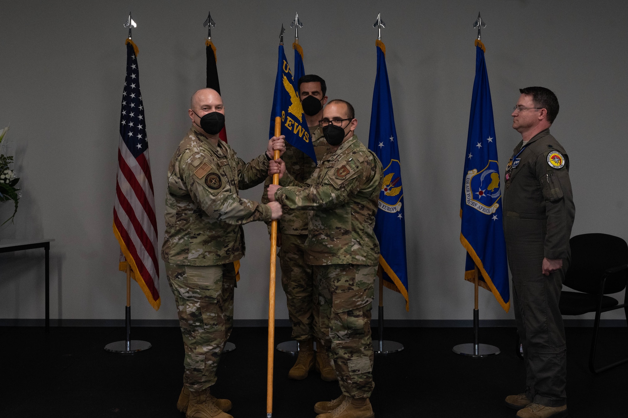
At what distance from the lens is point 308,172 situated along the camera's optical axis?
11.2ft

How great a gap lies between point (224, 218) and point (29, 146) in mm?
3163

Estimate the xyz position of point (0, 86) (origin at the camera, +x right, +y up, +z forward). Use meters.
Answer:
(-2.98, 1.17, 4.60)

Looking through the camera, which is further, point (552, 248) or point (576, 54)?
point (576, 54)

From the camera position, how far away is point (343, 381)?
258 cm

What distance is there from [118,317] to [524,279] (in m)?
3.65

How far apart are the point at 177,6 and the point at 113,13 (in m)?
0.62

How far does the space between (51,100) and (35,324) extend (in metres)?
2.14

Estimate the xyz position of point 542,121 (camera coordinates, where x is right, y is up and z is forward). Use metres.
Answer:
(1.30, 0.50, 2.75)

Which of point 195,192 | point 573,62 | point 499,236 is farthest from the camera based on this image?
point 573,62

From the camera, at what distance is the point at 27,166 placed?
4613 mm

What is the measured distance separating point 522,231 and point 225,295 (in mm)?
1733

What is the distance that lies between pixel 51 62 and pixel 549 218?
14.8ft

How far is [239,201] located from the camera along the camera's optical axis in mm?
2510

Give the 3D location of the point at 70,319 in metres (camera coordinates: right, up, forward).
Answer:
(-2.33, -1.06, 4.62)

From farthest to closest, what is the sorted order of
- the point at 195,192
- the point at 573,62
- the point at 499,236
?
the point at 573,62
the point at 499,236
the point at 195,192

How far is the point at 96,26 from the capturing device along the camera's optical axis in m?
4.59

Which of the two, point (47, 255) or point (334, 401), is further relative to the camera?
point (47, 255)

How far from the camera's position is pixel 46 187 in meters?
4.62

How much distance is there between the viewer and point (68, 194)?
4613 mm

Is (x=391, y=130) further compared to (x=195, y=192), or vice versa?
(x=391, y=130)

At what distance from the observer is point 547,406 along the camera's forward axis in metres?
2.63

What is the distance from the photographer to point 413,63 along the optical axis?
4570 millimetres
